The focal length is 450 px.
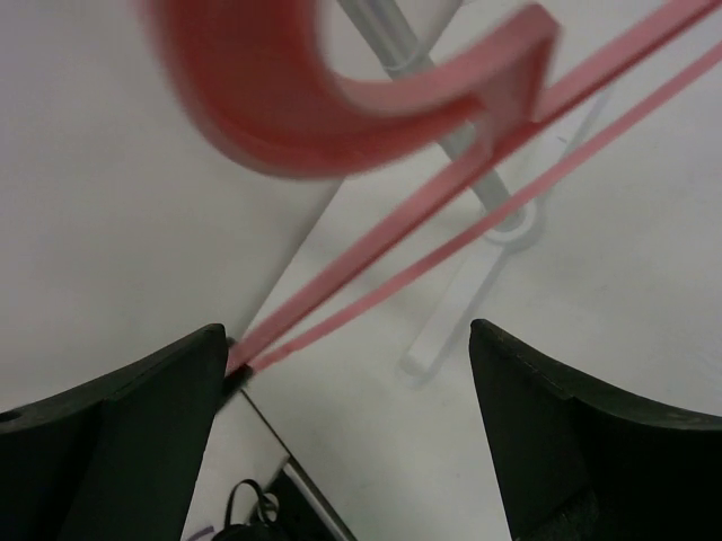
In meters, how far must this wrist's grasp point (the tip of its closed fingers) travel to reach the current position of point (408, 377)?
0.32

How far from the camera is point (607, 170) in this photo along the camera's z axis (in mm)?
409

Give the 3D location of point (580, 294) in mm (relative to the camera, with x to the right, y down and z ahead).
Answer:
(190, 18, 388)

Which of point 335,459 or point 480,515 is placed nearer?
point 480,515

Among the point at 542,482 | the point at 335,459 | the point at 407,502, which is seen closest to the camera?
the point at 542,482

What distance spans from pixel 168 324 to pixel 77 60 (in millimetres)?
290

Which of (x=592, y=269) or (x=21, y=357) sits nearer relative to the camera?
(x=592, y=269)

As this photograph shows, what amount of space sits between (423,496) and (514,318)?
0.604 ft

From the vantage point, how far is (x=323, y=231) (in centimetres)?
58.0

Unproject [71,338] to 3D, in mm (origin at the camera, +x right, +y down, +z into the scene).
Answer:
(-303, 68, 459)

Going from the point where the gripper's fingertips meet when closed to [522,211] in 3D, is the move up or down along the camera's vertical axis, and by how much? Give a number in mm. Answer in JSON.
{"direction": "up", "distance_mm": 78}

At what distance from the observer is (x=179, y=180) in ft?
1.49

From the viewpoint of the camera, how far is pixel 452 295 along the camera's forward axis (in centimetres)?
43.8

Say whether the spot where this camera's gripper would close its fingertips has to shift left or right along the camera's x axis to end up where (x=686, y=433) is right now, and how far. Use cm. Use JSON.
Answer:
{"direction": "right", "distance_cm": 4.1}

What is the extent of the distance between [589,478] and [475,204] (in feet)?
1.39

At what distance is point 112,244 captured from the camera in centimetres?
44.0

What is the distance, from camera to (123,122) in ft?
1.29

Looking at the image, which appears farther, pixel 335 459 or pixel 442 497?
pixel 335 459

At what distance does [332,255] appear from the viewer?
0.56 m

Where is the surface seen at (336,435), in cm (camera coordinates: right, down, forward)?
(-2.8, 17.3, 47.5)

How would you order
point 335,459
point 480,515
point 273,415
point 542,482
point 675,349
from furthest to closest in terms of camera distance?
point 273,415 > point 335,459 > point 480,515 > point 675,349 > point 542,482

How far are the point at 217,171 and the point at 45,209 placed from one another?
0.16 meters

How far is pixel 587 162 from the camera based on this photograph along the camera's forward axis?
16.56 inches

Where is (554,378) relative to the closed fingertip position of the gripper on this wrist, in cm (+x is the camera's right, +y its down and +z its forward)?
(4.5, 0.2, -5.8)

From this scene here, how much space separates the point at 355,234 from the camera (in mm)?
548

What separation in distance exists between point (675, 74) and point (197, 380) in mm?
482

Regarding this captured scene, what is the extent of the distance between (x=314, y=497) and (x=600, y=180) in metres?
0.42
